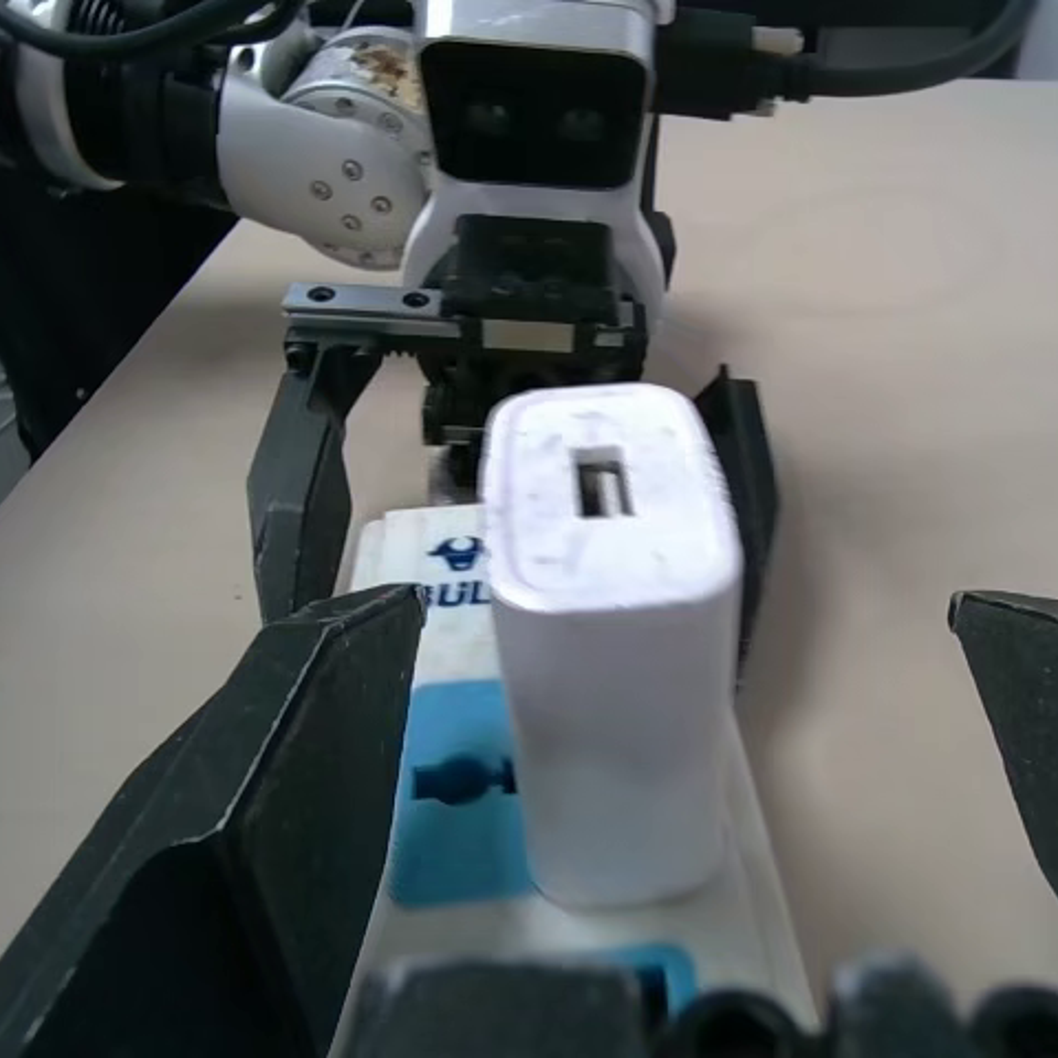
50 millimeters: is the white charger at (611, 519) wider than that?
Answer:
No.
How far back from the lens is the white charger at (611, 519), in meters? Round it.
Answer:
0.09 meters from the camera.
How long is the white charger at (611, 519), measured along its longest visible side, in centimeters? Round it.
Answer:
Around 7 centimeters long.
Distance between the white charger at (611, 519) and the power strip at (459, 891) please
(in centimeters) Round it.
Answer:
It's about 5 centimeters.
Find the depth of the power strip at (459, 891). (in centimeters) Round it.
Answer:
Close to 11 centimeters.
